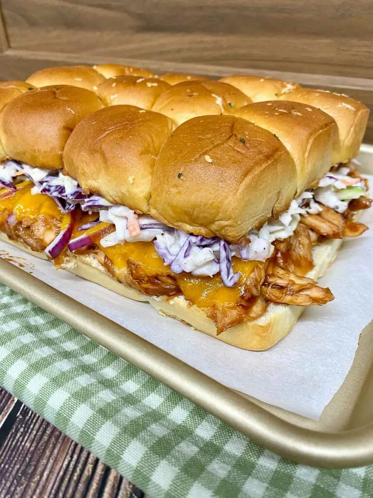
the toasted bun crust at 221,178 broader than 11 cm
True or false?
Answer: False.
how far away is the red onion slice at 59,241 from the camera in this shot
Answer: ~31.0 cm.
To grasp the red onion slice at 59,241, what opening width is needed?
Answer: ~0.6 cm.
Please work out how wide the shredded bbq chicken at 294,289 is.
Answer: ~1.3 cm.
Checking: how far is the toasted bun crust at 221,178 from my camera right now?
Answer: ~25.4 cm.
